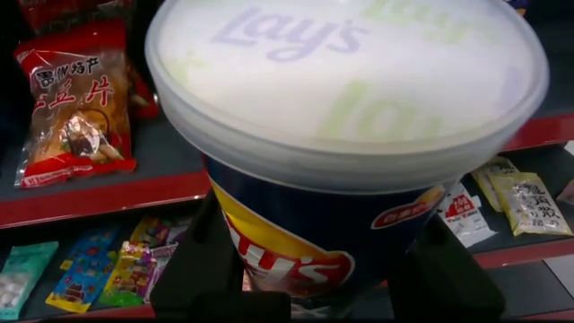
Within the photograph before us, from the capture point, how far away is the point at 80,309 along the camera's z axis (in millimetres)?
716

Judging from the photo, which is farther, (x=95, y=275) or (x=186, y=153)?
(x=95, y=275)

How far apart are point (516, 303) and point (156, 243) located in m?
1.158

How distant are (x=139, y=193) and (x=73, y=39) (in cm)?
29.2

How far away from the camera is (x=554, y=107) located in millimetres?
400

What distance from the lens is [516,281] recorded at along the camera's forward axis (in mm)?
1029

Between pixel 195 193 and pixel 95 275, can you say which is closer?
pixel 195 193

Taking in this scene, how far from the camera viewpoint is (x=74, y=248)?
822 millimetres

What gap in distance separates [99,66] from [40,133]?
139 millimetres

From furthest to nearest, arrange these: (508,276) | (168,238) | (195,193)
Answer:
(508,276) > (168,238) > (195,193)

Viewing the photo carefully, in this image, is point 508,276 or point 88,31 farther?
point 508,276

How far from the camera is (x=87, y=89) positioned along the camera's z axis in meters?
0.445

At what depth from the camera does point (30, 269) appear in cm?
76.9

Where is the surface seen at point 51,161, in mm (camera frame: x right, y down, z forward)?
(-357, -10, 427)

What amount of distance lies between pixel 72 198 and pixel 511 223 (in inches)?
36.96

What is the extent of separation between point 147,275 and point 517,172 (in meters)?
1.050

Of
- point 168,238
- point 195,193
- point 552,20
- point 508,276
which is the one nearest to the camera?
point 195,193

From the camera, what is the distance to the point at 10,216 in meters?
0.423

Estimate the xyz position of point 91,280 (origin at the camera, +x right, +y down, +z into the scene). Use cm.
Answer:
(-52.7, 29.5, 76.1)

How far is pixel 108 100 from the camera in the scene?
44.5 centimetres

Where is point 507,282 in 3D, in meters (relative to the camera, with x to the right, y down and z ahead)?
(0.760, 0.399, 1.028)

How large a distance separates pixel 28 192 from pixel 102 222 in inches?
19.58

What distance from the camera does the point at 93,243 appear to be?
0.828 m
